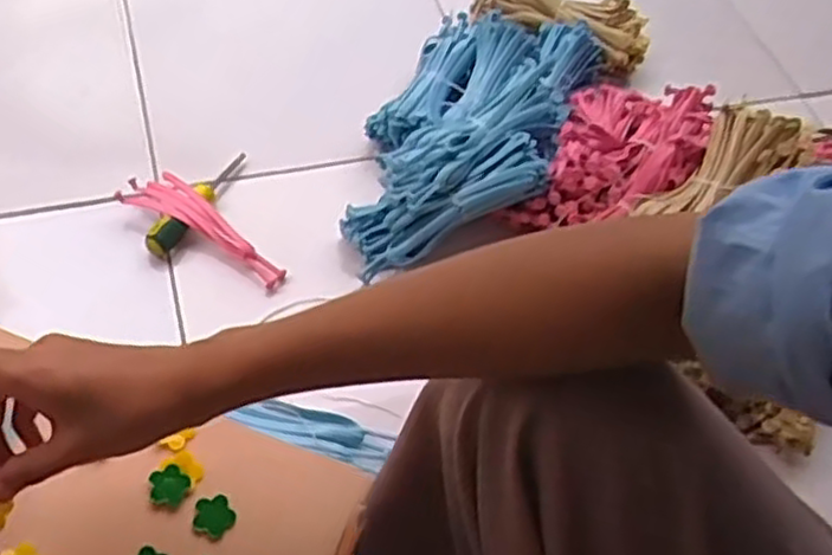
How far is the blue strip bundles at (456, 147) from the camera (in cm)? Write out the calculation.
Edge pixels: (559, 23), (364, 282)
Actual size ≈ 35.4 cm
Size in the image = sqrt((559 - 364)^2 + (282 - 23)^2) = 324 px
Focal length ≈ 830 px
Distance = focal length * actual size / size in the image = 830 * 35.4 / 324 = 90.7 cm
